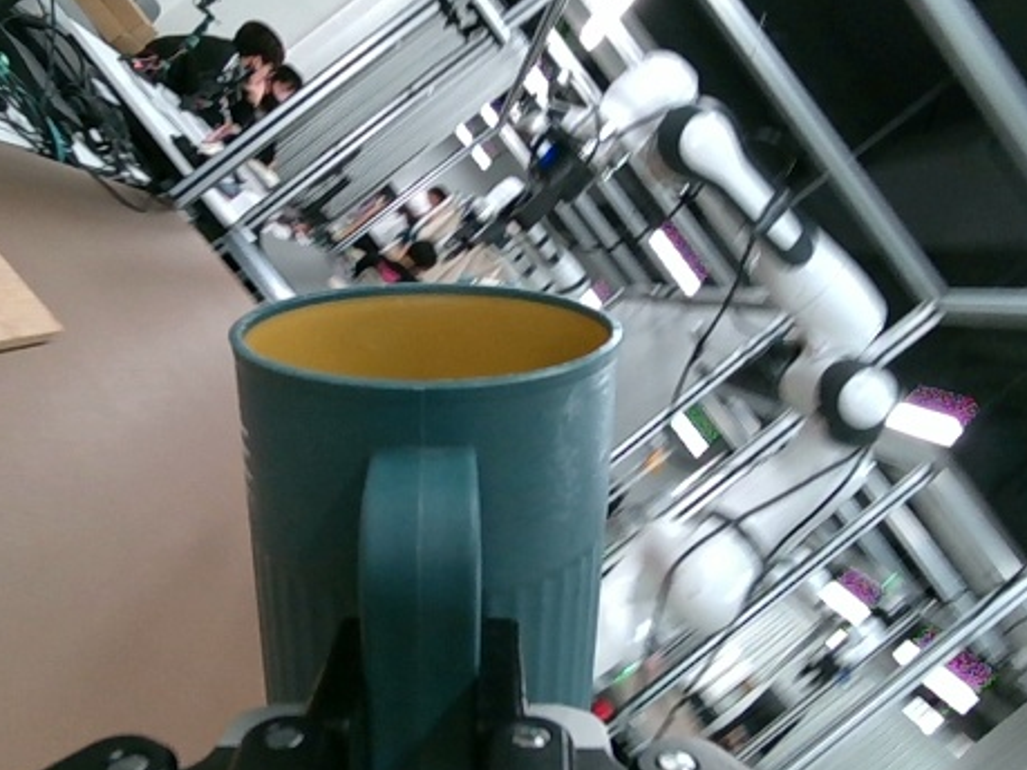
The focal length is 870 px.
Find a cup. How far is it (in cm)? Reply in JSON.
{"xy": [426, 421], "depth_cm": 14.3}
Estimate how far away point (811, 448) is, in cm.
115.2
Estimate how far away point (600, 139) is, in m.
1.188
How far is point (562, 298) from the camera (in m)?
0.207
